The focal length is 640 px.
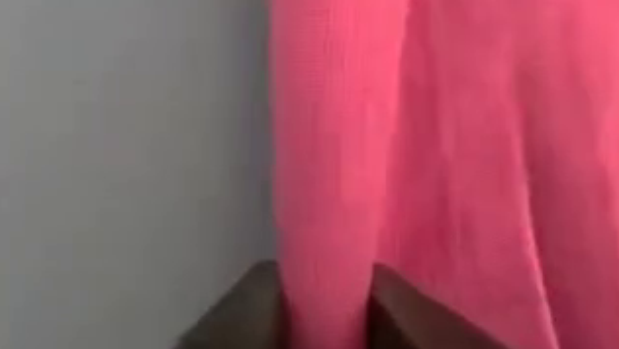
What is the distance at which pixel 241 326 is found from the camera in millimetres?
78

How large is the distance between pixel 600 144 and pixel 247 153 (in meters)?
0.07

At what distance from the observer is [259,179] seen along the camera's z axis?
0.13 metres

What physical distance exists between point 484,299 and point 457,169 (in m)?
0.03

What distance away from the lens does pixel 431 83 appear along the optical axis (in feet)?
0.41

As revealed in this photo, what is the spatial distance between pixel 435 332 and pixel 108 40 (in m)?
0.09

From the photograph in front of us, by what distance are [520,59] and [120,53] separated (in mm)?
80

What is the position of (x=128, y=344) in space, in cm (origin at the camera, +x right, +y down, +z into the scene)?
(-3.5, 3.3, 12.2)

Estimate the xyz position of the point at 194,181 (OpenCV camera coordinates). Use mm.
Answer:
(-23, 1, 126)

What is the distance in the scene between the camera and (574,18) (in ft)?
0.43

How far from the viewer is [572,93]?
0.13m

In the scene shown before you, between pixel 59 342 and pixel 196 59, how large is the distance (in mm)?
62

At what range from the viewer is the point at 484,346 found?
0.08 metres

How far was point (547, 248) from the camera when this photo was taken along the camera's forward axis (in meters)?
0.13

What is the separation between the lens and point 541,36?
13.0cm

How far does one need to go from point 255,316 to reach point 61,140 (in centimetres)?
6.4

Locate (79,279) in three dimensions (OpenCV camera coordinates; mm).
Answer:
(-45, 20, 122)

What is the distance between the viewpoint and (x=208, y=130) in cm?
12.7

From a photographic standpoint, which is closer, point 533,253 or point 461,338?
point 461,338

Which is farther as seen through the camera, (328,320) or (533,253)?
(533,253)
